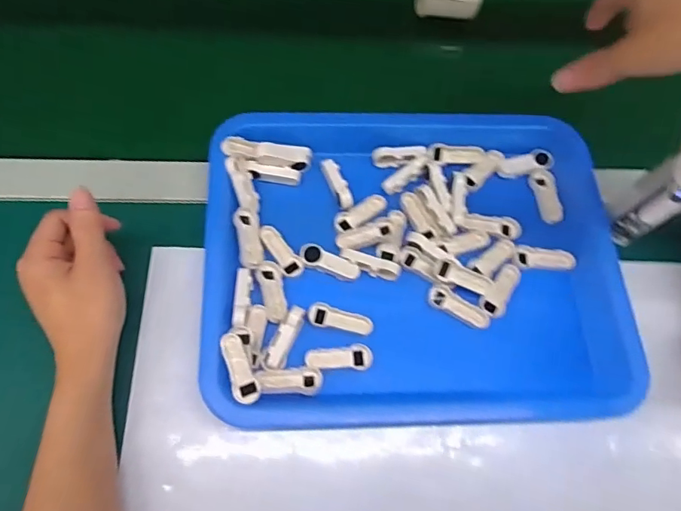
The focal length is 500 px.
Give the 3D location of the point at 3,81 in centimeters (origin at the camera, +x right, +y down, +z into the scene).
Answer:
(-44.7, -23.1, 64.1)

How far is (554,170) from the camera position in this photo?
47.0 cm

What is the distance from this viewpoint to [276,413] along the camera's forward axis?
357 mm

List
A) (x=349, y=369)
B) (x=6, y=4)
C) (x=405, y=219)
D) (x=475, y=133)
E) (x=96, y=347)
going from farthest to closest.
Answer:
(x=6, y=4) > (x=475, y=133) > (x=405, y=219) > (x=349, y=369) > (x=96, y=347)

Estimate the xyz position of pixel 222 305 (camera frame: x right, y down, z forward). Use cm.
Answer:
(-9.0, 3.8, 37.8)

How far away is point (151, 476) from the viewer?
35.3cm

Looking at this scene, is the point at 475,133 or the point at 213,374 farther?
the point at 475,133

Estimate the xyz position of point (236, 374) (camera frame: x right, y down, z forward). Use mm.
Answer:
(-75, 86, 355)

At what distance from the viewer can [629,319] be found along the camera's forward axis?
39.7 centimetres

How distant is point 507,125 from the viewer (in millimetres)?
489

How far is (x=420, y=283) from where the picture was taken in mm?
422

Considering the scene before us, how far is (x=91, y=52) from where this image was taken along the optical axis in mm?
712

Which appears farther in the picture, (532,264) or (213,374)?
(532,264)

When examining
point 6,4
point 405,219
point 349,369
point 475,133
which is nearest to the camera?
point 349,369

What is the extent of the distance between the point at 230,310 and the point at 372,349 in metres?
0.115

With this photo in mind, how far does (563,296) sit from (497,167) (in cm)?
13.2

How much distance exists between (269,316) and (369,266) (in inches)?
3.59

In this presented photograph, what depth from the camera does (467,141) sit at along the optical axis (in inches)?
19.65

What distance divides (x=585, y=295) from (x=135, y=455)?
0.366 meters

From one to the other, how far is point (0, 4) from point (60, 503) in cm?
59.3

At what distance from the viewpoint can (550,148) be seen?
47.4 centimetres

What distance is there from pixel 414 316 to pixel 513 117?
0.222m

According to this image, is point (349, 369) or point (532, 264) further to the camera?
point (532, 264)
